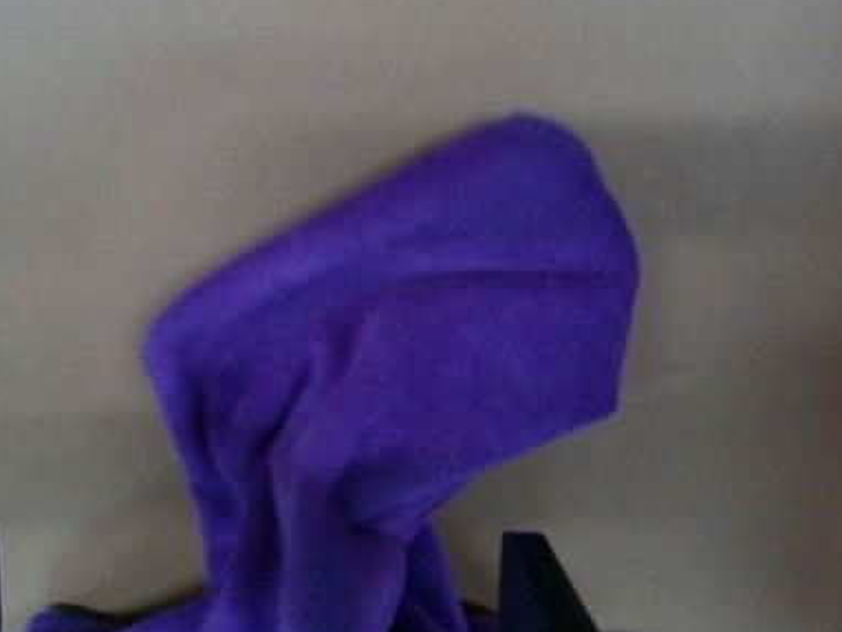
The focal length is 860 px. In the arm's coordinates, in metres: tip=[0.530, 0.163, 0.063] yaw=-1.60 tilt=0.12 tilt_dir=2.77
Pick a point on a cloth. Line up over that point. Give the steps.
Cloth: pixel (428, 329)
Where the gripper would land: (268, 483)
Error right in the picture ≈ 0.035 m
Error up in the picture ≈ 0.033 m
Picture right, in the arm's axes = (cos(yaw), sin(yaw)) = (cos(-1.60), sin(-1.60)) = (-0.029, -1.000)
Picture up, in the arm's axes = (-sin(yaw), cos(yaw)) = (1.000, -0.029)
Move = error right · picture right + error up · picture up = 0.035 · (-0.029, -1.000) + 0.033 · (1.000, -0.029) = (0.032, -0.036) m
Goal = tip + move = (0.530, 0.163) + (0.032, -0.036) = (0.562, 0.127) m
Distance to move = √(0.032² + (-0.036)²) = 0.048 m
Lined up to begin with (within 0.02 m)? 0.048 ≥ 0.02, so no
